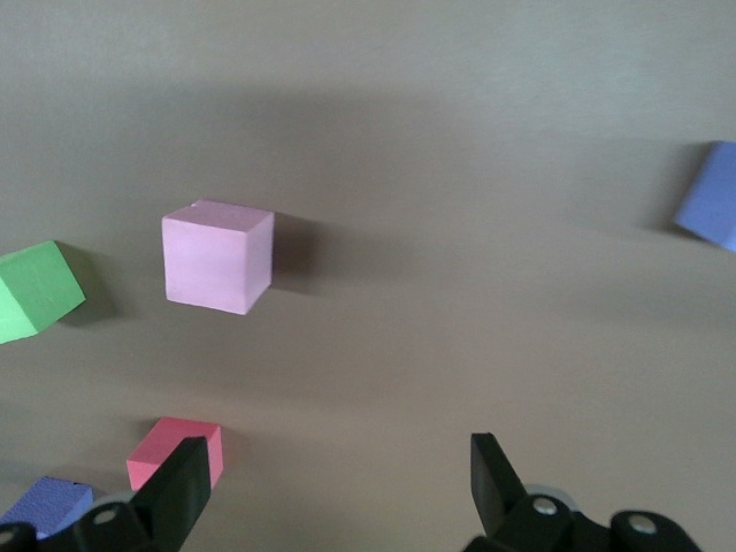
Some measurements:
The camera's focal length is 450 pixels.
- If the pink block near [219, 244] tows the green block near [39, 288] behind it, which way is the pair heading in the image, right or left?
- right
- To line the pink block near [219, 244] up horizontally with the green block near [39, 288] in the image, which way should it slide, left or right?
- left
